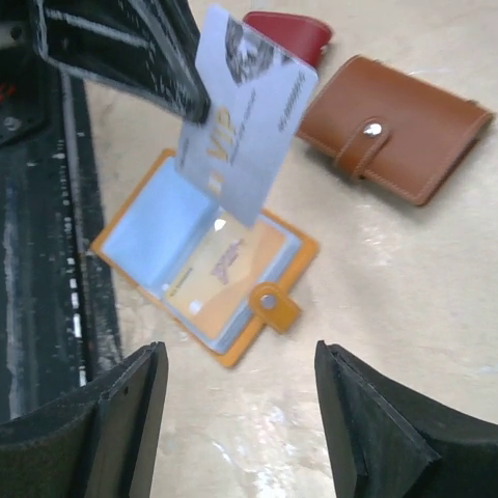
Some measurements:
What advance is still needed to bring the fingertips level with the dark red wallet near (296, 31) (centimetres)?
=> I'd say 27.8 centimetres.
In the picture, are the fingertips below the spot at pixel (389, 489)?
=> No.
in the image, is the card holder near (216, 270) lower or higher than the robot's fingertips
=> The card holder near (216, 270) is higher in the image.
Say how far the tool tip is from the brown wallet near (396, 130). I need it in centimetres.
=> About 20.6 centimetres straight-line.
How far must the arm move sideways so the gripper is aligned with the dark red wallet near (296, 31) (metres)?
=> That's 0.043 metres right.
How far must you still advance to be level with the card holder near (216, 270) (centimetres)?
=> About 14.2 centimetres.
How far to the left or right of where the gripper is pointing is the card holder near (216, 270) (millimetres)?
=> 18 millimetres left, roughly.
